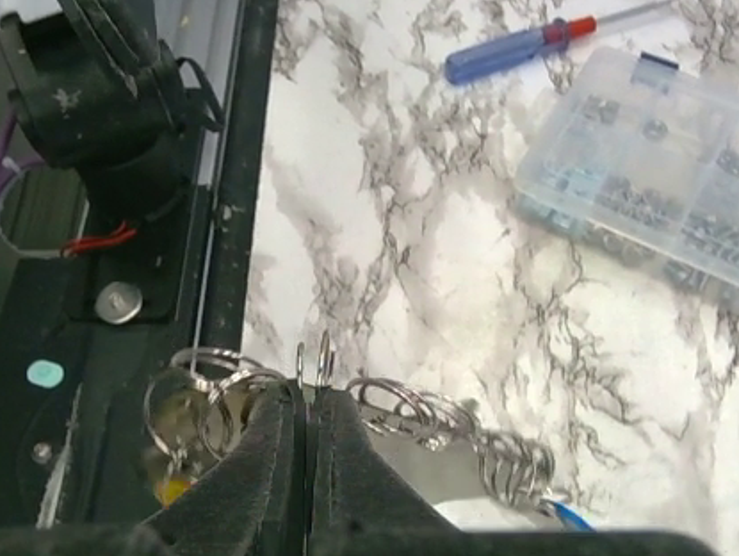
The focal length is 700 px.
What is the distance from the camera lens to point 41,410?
0.400 meters

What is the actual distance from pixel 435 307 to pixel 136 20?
13.62 inches

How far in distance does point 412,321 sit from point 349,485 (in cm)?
34.0

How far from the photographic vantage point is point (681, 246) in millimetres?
413

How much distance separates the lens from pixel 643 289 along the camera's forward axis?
43.5cm

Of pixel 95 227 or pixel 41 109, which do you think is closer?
pixel 41 109

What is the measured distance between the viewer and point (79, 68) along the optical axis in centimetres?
35.7

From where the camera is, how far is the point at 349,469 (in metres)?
0.094

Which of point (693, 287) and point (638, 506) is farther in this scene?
point (693, 287)

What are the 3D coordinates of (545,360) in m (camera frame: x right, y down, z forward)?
(0.103, 0.049, 0.411)

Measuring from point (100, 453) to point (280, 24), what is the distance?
1.221 ft

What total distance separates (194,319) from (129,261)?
62mm

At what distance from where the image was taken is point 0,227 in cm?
47.5

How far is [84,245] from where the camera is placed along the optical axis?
1.494ft

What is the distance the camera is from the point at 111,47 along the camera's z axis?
0.100 metres

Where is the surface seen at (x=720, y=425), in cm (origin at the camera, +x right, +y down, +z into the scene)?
(19.4, 8.1, 38.7)

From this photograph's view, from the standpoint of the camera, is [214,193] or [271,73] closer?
[214,193]

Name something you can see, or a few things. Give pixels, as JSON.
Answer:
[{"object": "keyring", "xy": [463, 419]}]
